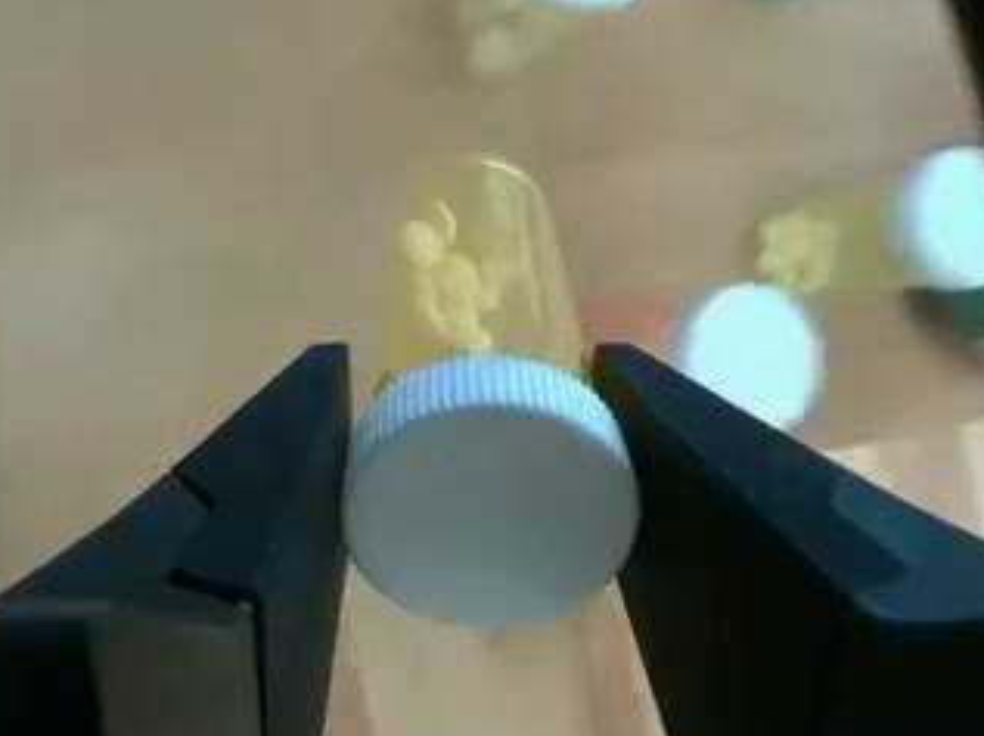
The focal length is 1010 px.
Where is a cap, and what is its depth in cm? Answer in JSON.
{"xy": [492, 507], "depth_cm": 8.6}
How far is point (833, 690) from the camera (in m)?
0.062
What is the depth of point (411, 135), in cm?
23.6
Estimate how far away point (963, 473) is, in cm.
41.1
